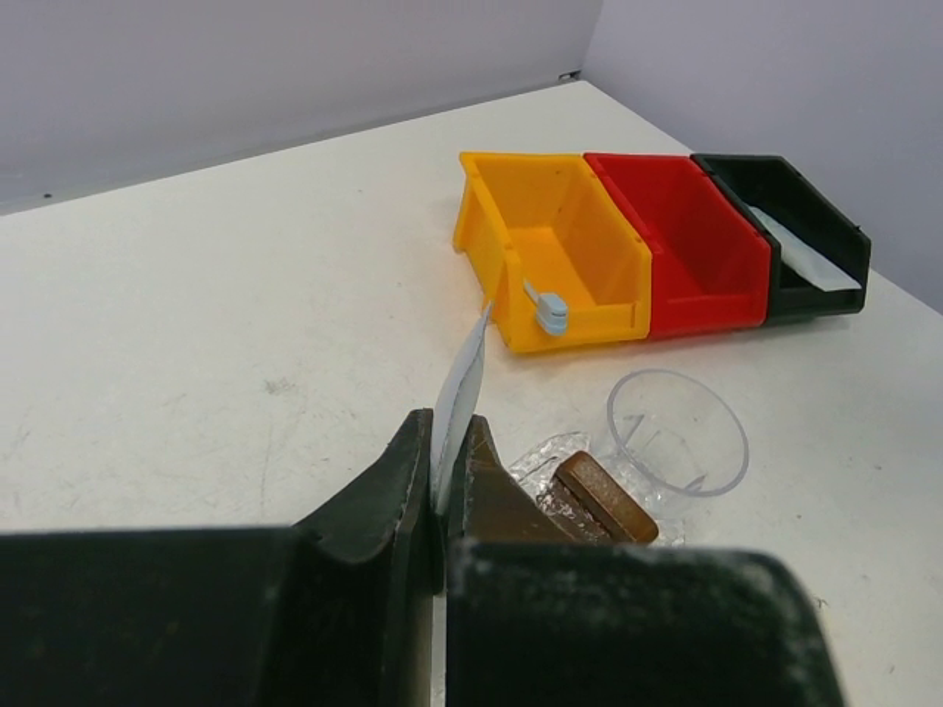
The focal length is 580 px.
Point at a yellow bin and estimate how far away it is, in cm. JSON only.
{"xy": [562, 264], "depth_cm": 54.3}
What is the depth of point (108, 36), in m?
0.453
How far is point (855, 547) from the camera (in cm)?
40.7
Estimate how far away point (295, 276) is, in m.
0.471
